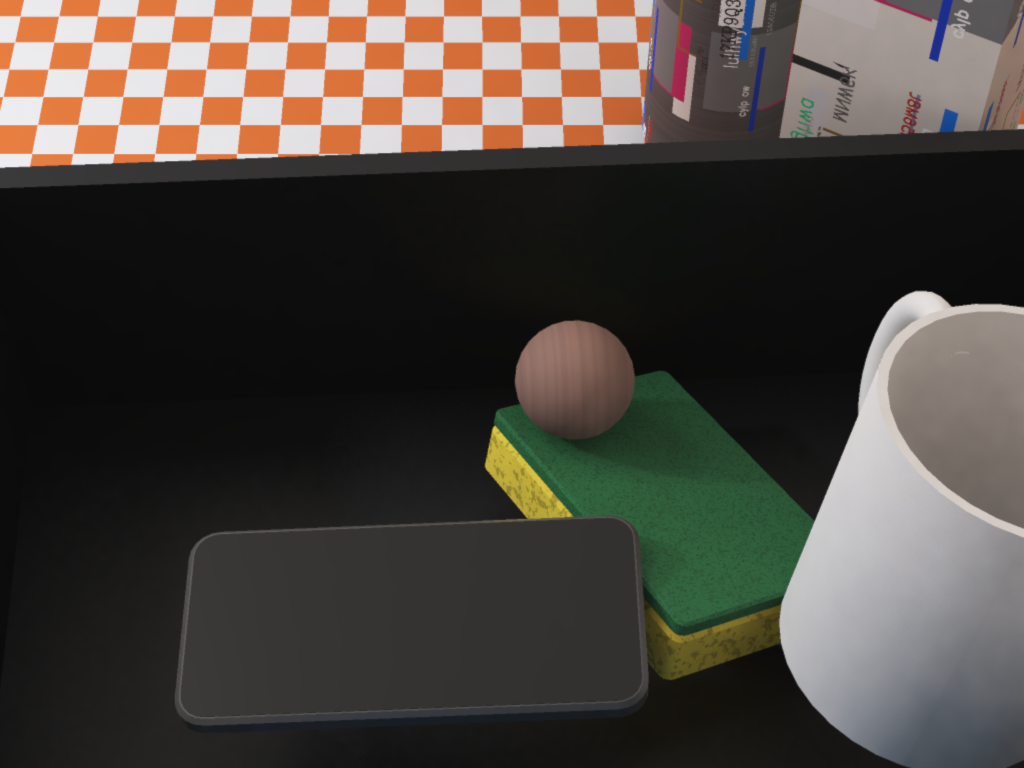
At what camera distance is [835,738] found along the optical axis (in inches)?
25.45

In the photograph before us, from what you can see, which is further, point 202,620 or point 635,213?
point 635,213

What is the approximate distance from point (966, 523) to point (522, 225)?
21.4 cm

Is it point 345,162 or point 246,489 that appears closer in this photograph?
point 345,162

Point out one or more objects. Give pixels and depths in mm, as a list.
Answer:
- sponge [678, 513]: 639 mm
- mug [918, 556]: 526 mm

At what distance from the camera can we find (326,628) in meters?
0.599

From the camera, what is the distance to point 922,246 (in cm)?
68.7

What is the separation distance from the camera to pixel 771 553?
2.068 ft

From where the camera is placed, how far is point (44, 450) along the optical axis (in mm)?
715

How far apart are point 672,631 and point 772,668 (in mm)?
74

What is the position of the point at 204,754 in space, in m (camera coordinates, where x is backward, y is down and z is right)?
(-0.640, 0.121, -0.101)

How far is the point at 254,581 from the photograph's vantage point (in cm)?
61.1

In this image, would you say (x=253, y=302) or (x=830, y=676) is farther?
(x=253, y=302)

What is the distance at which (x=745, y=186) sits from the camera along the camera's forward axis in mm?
657

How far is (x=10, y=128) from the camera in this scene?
822 millimetres

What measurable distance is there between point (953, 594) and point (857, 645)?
0.044 m

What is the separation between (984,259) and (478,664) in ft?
0.799

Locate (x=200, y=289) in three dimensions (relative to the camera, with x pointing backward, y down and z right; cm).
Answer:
(-68.1, -3.3, -10.8)
